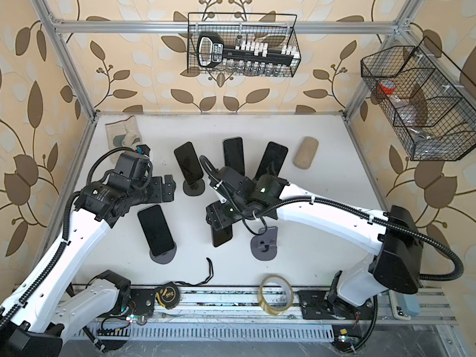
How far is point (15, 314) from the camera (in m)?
0.385
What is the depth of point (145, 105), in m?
1.236
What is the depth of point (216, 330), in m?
0.720
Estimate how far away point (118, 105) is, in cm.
123.4
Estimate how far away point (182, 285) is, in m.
0.786
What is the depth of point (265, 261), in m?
0.843
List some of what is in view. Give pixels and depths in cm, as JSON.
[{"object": "black tool in basket", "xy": [211, 51], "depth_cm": 85.6}, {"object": "black yellow tape measure", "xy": [169, 295], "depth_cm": 74.4}, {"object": "clear tape roll", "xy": [272, 312], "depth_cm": 74.1}]
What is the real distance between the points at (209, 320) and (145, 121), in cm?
80.7
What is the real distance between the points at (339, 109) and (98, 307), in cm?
119.8
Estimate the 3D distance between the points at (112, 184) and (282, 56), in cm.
61.8
